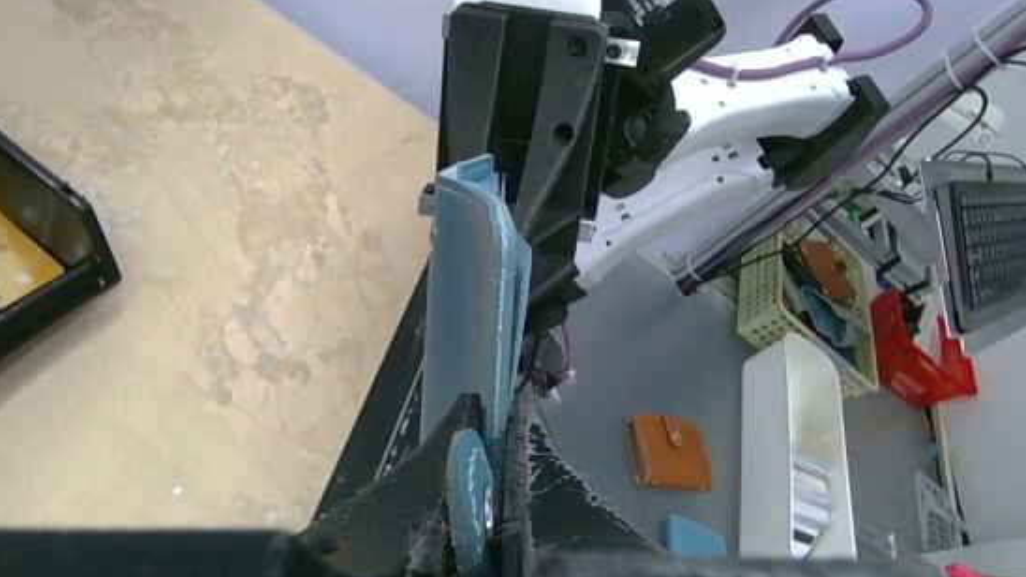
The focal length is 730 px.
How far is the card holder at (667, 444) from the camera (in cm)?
81.1
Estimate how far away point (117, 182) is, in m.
0.609
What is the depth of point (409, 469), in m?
0.098
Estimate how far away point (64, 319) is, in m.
0.529
